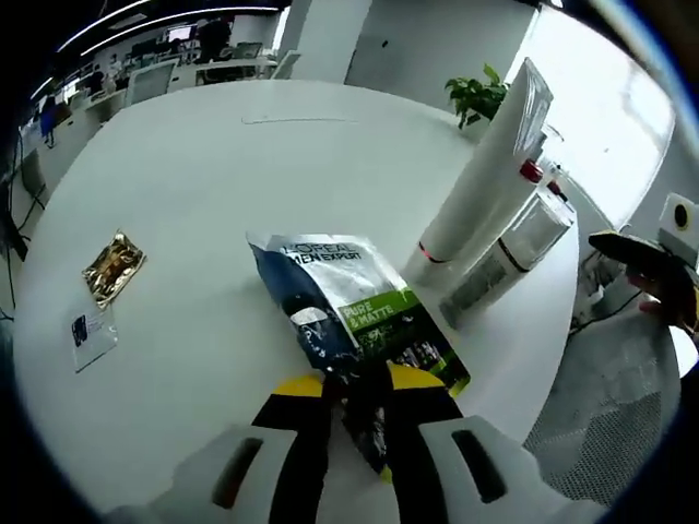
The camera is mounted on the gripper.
Of the point at 386,71 and the flat sachet seen at 350,317, which is a longer way from the camera? Tell me briefly.
=> That would be the point at 386,71.
I'd like the distance from the camera to the point at 170,331. Tell me briefly.
=> Around 11.4 centimeters.
The point at 296,186 is how far from the camera? Tell me briefly.
=> Looks like 23.9 centimeters.
How far does the point at 280,126 lie from the point of view of this shot? Tell me briefly.
=> Approximately 34.4 centimeters.
Am I right that the point at 510,266 is closer to the camera than the point at 431,264, or not? True or false?
=> true
